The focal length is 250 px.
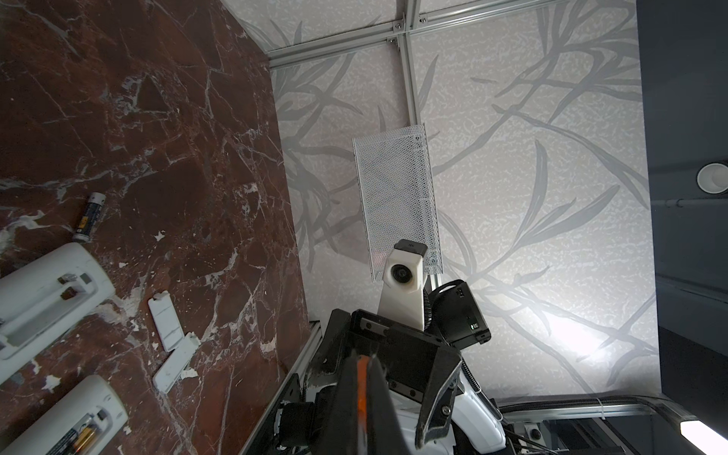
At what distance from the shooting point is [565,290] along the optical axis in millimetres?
706

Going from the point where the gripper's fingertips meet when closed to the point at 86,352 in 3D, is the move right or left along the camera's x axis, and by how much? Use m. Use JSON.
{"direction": "left", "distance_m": 0.230}

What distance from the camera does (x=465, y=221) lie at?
0.722m

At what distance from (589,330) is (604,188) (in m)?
0.365

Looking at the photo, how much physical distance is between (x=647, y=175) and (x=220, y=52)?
1.026 m

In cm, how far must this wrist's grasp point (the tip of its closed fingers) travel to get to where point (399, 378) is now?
18.2

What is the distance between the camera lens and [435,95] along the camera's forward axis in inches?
27.71

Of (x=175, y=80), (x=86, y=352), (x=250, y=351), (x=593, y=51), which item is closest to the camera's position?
(x=86, y=352)

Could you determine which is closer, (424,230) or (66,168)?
(66,168)

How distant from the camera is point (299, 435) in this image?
441 mm

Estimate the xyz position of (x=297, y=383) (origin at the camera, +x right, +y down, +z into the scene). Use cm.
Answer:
(-14.4, 32.7, 56.9)

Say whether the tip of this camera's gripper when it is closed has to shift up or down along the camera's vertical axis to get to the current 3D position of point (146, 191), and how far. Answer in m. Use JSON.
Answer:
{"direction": "up", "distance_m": 0.088}

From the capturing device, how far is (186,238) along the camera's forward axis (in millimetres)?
330

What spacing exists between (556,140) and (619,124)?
0.501 ft

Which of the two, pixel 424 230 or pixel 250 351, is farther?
pixel 424 230

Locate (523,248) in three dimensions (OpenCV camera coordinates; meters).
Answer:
(0.449, 0.058, 0.710)

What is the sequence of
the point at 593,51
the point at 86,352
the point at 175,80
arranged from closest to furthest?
the point at 86,352 < the point at 175,80 < the point at 593,51

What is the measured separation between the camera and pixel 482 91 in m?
0.691

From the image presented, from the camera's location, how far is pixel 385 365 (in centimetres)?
25.3

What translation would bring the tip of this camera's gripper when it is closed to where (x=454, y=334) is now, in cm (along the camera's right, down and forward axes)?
(11.0, 6.9, 21.0)

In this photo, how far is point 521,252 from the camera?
712mm

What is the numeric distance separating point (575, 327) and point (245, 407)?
2.741ft

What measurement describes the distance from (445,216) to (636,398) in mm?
684

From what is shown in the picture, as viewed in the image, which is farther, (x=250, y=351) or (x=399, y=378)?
(x=250, y=351)

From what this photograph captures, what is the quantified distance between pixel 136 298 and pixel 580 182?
3.059 ft

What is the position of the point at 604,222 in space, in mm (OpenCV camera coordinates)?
(646, -10, 681)

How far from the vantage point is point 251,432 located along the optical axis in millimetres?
407
